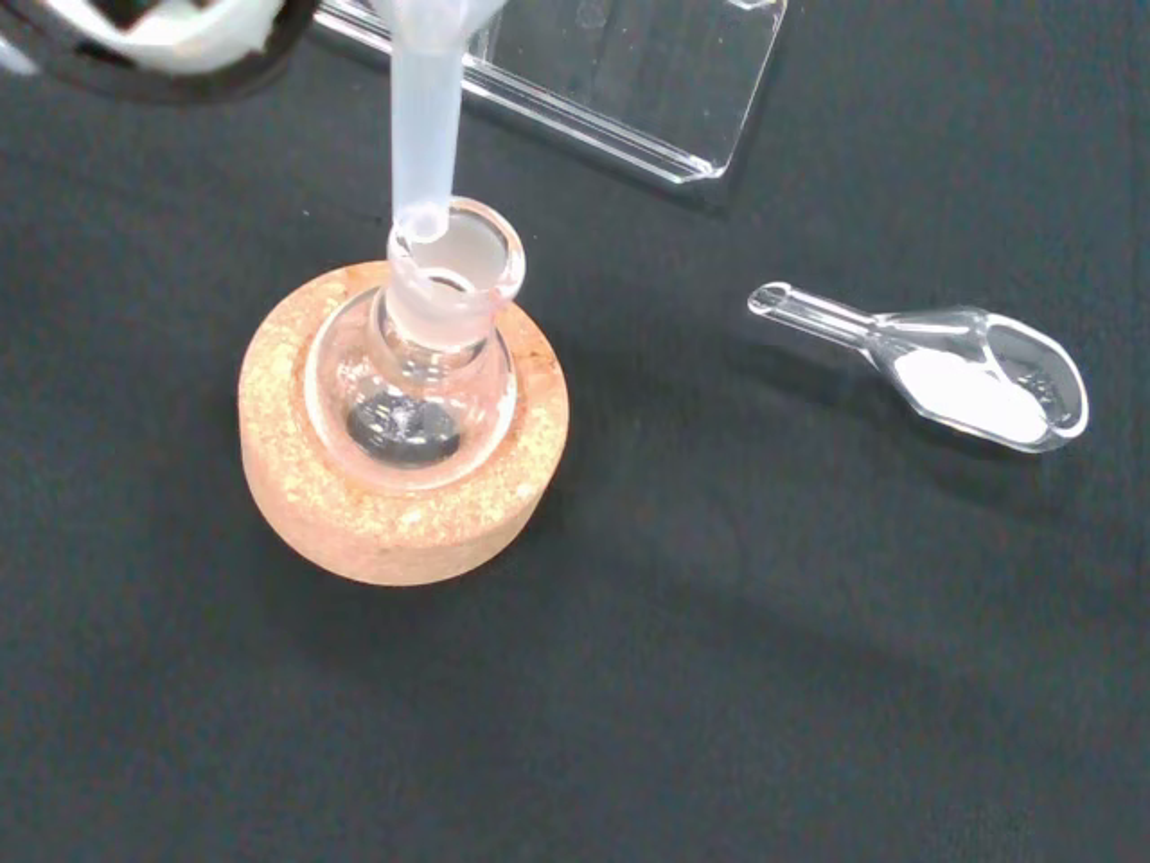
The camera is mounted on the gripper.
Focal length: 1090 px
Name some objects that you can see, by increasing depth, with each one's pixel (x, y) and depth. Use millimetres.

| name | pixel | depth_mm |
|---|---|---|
| clear glass flask | [410, 383] | 243 |
| glass weighing scoop | [974, 371] | 331 |
| white powder | [947, 385] | 332 |
| clear plastic tray | [667, 90] | 372 |

